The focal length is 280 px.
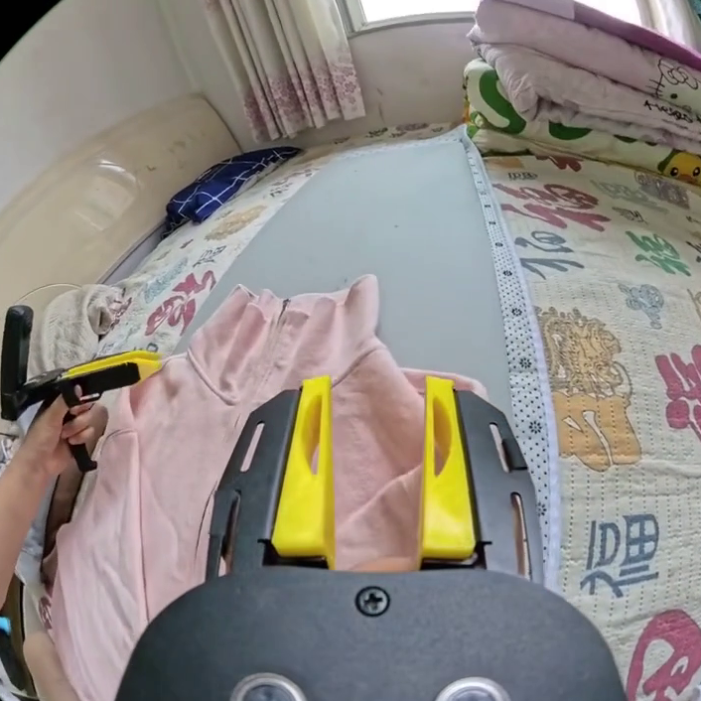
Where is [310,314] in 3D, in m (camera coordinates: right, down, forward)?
(-0.057, -0.051, 0.394)

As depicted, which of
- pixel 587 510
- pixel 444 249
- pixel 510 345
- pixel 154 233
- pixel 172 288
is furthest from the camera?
pixel 154 233

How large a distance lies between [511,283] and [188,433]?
0.50 meters

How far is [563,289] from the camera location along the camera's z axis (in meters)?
0.34

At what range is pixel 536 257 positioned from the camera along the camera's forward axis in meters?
0.39

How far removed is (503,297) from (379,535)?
335 millimetres

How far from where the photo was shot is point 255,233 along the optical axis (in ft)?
2.54

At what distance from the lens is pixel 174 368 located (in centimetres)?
43.2

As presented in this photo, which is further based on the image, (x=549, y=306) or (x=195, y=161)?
(x=195, y=161)

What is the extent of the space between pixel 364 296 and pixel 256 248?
0.43 meters

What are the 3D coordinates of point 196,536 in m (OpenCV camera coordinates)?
(-0.174, 0.194, 0.237)

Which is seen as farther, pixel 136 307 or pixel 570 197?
pixel 136 307

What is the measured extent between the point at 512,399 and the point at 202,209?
1.46m

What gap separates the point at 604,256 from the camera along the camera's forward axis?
13.94 inches

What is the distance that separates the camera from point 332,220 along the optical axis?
25.31 inches

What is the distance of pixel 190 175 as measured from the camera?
1489 millimetres

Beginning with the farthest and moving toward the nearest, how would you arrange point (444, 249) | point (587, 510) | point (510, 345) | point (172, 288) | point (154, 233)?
1. point (154, 233)
2. point (172, 288)
3. point (444, 249)
4. point (510, 345)
5. point (587, 510)

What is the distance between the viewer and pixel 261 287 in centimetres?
53.3

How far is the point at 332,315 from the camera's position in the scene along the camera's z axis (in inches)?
15.22

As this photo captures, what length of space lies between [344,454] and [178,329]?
522 mm

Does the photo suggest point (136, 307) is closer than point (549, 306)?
No

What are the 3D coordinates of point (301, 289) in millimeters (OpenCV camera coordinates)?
(-86, -107, 487)

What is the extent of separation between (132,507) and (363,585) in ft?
1.36
